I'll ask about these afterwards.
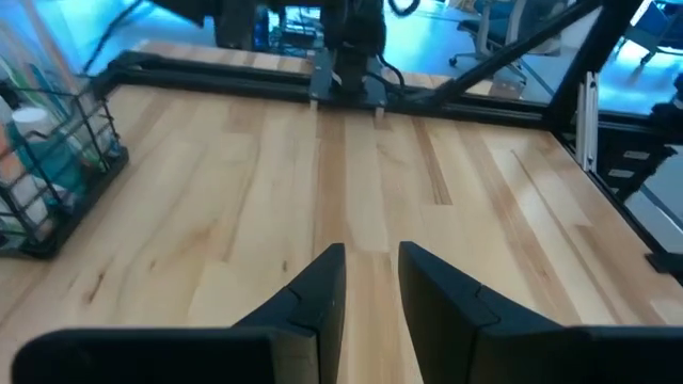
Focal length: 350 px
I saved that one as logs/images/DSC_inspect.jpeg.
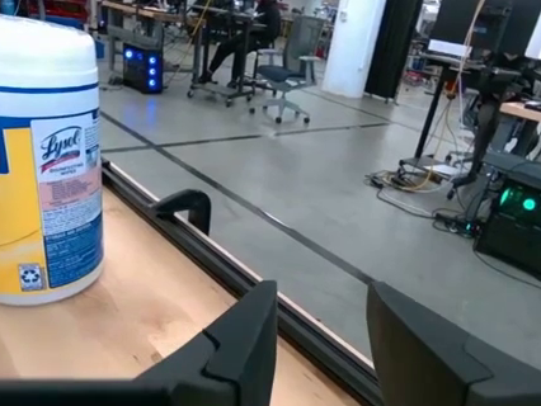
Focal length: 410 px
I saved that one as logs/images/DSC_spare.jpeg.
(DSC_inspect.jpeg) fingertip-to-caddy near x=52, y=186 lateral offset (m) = left by 0.261
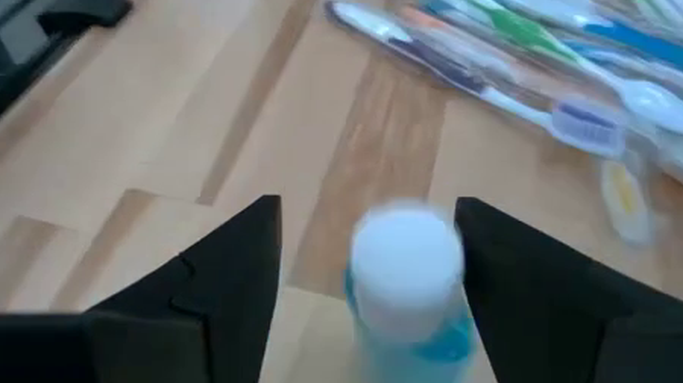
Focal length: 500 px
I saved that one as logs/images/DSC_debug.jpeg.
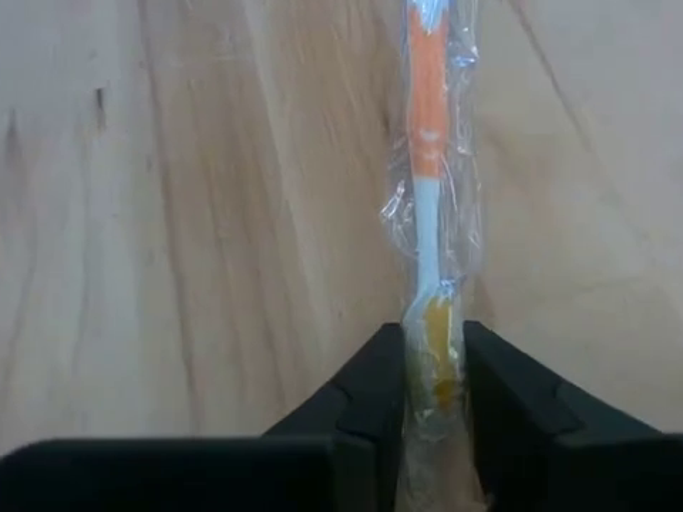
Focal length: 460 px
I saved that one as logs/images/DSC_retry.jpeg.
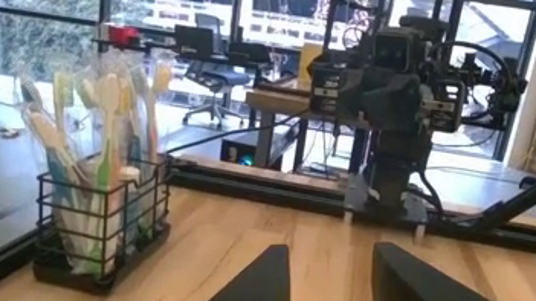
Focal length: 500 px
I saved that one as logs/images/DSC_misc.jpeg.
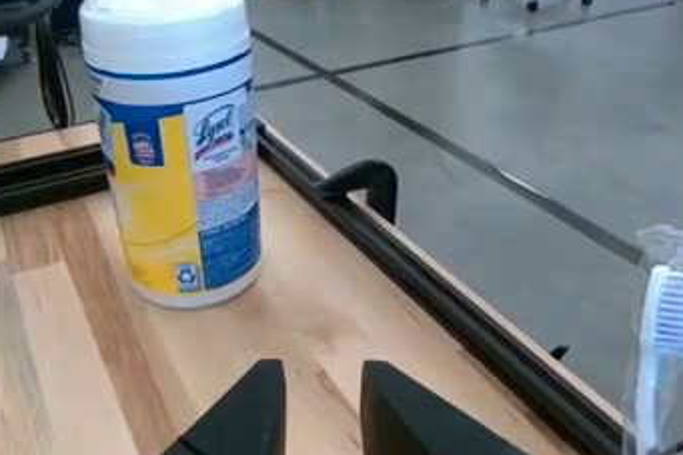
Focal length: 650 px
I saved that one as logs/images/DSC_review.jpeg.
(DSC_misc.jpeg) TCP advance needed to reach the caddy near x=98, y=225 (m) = 0.306
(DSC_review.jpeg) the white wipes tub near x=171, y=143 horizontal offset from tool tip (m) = left by 0.067
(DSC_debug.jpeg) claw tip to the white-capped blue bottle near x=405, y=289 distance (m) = 0.025
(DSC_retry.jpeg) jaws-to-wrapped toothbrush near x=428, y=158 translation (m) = left by 0.000 / up by 0.038 / forward by 0.032
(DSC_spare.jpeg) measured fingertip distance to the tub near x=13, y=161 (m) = 0.268
